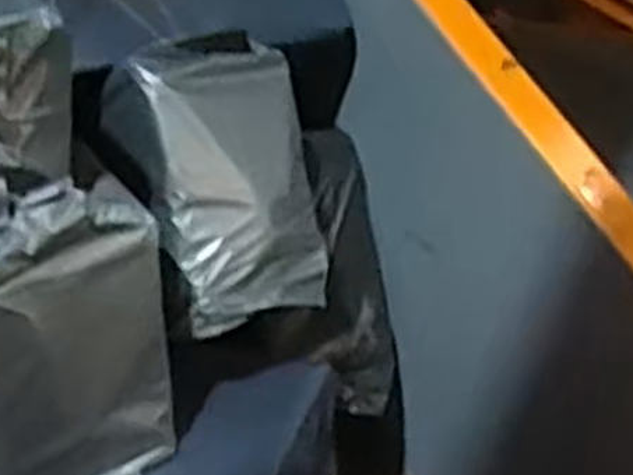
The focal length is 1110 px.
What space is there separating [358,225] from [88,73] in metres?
0.249

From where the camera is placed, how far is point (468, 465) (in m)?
0.893

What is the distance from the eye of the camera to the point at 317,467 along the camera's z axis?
0.747 meters

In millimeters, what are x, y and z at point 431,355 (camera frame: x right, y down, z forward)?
(88, 92, 871)

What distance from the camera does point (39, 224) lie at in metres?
0.550

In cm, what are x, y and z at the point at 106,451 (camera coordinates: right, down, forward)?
(-12.5, 12.7, 64.7)

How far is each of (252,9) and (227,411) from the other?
276 millimetres

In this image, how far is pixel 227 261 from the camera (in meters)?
0.675

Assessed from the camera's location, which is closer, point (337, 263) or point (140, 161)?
point (140, 161)

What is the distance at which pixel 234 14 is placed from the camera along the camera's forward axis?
2.489 ft

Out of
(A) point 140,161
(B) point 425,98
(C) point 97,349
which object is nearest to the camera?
(C) point 97,349

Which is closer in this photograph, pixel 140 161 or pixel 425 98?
pixel 140 161

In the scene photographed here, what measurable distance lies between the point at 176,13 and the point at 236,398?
25.9cm

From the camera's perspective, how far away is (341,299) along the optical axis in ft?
2.749

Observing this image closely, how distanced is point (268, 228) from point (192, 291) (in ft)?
0.206

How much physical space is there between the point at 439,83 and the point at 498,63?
48 millimetres

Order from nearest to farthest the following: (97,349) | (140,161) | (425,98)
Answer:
(97,349)
(140,161)
(425,98)

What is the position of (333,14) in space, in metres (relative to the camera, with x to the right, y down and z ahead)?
(0.011, -0.157, 0.790)

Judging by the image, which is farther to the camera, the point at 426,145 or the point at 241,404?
the point at 426,145

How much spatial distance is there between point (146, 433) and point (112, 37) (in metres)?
0.252

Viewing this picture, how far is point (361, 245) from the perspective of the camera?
854mm

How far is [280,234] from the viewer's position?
69.6 centimetres

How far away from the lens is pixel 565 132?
707 mm
